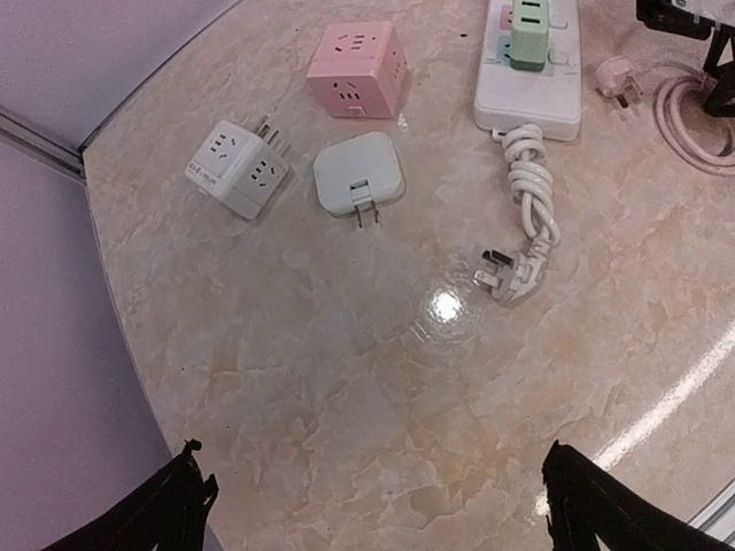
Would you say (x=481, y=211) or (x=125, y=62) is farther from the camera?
(x=125, y=62)

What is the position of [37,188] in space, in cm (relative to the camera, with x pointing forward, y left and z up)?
(39.7, 43.2, 11.4)

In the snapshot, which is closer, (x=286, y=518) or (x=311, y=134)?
(x=286, y=518)

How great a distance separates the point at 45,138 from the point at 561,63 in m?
0.62

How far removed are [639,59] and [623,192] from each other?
0.14m

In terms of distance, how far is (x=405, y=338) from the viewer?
0.28 m

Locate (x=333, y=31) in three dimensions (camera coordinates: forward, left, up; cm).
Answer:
(28.4, 2.8, 19.6)

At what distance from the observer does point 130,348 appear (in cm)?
35.4

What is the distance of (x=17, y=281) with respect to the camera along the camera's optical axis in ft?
0.98

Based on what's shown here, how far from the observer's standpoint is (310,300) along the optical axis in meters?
0.30

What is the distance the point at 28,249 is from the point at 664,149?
2.014 feet

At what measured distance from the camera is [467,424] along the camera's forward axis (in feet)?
0.82

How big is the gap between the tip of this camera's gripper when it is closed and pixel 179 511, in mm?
50

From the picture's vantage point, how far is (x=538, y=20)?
0.717ft

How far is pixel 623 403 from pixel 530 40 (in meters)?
0.25

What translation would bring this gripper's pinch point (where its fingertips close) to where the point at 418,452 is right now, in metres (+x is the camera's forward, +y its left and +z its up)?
(0.162, -0.032, -0.069)

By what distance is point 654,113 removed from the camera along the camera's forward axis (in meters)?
0.25

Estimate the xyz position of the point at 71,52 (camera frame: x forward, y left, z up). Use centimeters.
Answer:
(36.5, 38.0, 28.6)

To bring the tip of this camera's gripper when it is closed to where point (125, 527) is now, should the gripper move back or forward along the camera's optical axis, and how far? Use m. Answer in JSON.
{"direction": "back", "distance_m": 0.036}

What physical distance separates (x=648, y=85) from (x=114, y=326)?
59.0 centimetres

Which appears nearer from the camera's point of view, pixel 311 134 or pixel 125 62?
pixel 311 134

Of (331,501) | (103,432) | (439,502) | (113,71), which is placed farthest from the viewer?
(113,71)

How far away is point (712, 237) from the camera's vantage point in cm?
22.2

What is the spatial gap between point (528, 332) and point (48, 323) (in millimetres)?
428

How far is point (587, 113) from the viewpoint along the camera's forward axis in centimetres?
27.0

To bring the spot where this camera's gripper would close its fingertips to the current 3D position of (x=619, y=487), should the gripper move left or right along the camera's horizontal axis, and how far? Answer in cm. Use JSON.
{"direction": "right", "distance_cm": 5.1}

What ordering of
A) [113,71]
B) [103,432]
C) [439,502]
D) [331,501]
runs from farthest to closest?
1. [113,71]
2. [103,432]
3. [331,501]
4. [439,502]
